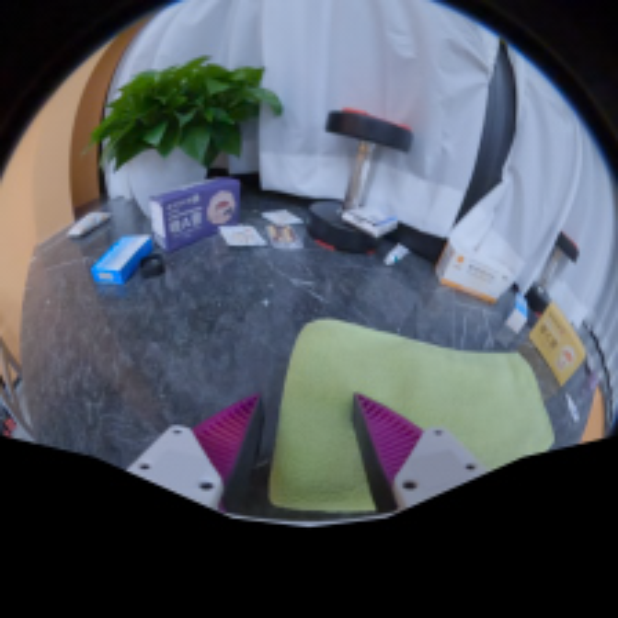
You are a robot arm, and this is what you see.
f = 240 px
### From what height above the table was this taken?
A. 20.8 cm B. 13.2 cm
A.

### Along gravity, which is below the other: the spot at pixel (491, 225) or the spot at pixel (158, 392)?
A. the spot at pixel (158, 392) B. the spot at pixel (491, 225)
A.

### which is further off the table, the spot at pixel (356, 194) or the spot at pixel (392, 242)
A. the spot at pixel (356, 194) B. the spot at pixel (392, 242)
A.

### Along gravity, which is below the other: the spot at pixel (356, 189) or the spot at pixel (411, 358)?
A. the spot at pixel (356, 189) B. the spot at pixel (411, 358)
B.

